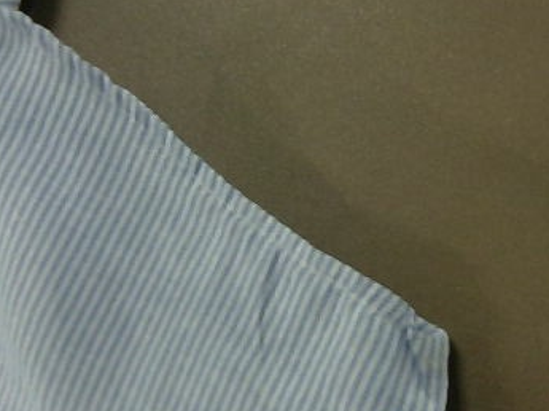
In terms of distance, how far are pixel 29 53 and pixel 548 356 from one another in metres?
0.151

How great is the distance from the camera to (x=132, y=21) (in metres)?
0.209

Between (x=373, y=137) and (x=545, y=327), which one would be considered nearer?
(x=545, y=327)

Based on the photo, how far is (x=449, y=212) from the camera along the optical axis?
17.1 cm

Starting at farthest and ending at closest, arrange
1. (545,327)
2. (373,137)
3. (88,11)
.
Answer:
(88,11) > (373,137) > (545,327)

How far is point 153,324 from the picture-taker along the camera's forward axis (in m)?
0.181

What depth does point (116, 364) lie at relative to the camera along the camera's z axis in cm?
18.0

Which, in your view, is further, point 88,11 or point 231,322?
point 88,11

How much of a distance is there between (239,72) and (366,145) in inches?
1.61

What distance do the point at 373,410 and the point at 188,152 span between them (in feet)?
0.256

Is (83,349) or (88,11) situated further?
(88,11)

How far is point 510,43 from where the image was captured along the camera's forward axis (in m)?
0.173

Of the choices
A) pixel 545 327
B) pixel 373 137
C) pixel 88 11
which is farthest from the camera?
pixel 88 11

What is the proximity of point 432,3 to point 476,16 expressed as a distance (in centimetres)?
1.2

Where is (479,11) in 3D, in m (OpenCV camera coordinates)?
(0.051, -0.048, 0.177)

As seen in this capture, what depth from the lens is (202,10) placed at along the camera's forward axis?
0.665 feet

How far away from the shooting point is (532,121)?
16.8cm

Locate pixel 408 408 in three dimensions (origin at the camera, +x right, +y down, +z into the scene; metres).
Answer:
(0.029, 0.043, 0.157)

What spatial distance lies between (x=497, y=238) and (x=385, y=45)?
0.184 feet

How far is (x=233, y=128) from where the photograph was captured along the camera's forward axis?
0.634 feet

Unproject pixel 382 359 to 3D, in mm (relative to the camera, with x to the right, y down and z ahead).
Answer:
(24, 34, 162)

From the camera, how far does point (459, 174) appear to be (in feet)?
0.563

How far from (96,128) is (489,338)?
0.109m
